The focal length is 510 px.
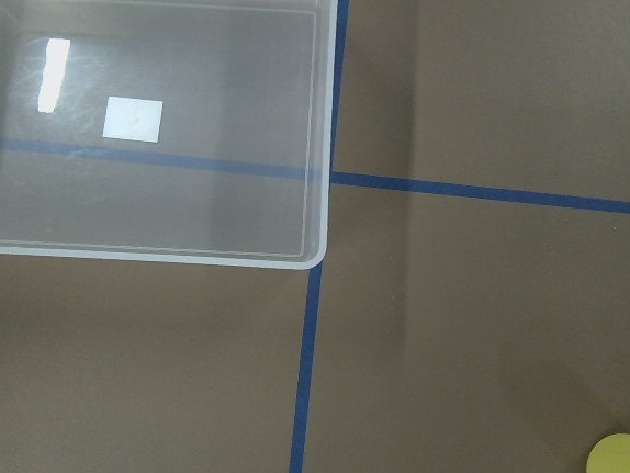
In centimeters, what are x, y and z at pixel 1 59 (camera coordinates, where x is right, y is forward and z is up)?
(-25.9, 42.6, 14.6)

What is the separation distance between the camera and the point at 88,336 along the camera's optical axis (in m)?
0.40

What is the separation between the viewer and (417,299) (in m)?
0.41

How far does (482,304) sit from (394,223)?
0.312ft

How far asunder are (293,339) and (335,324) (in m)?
0.04

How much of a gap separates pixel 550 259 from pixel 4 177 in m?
0.45

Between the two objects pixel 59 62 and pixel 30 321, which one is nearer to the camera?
pixel 30 321

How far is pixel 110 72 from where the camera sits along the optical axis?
425mm

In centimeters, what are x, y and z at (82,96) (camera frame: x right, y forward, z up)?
(-19.0, 42.3, 11.5)

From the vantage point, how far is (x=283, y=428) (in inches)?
15.40

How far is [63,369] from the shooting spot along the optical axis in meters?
0.40

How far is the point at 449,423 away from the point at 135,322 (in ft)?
0.84

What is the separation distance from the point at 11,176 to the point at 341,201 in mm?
266

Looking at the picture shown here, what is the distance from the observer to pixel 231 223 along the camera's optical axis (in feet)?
1.35

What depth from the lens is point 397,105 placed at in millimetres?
426

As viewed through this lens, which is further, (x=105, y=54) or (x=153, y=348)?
(x=105, y=54)

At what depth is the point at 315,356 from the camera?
0.40 m

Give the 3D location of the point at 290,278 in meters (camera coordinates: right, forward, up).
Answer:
(-0.020, 0.406, -0.033)

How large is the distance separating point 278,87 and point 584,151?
0.857 feet

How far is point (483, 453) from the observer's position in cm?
39.0
